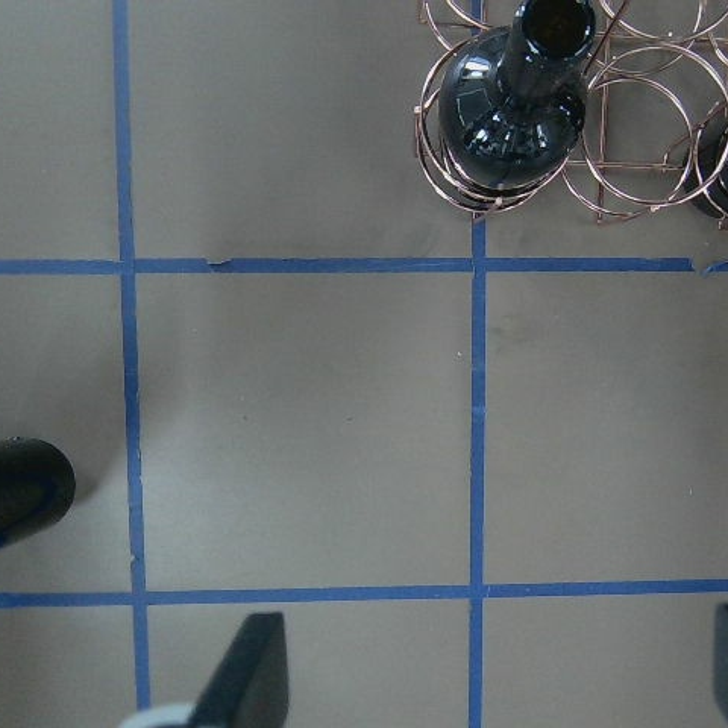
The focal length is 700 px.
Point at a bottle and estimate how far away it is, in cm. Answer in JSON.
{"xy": [511, 90], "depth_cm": 28.9}
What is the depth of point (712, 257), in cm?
50.2
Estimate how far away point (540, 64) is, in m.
0.24
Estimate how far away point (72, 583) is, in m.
0.50
